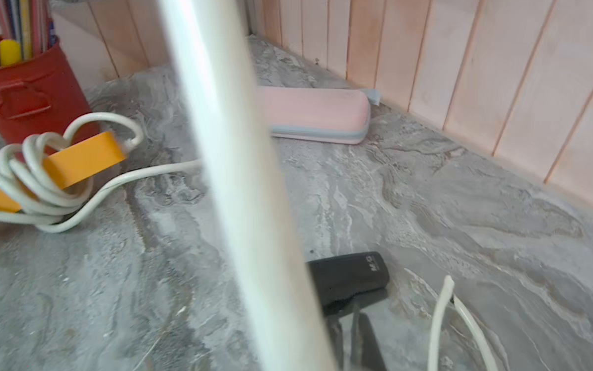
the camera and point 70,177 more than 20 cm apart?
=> Yes.
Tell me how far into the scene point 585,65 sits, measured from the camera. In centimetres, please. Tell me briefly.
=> It's 29.4 cm away.
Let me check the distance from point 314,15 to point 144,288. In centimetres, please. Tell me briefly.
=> Approximately 46.9 cm.
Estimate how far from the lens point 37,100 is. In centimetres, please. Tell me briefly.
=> 40.1 cm from the camera.
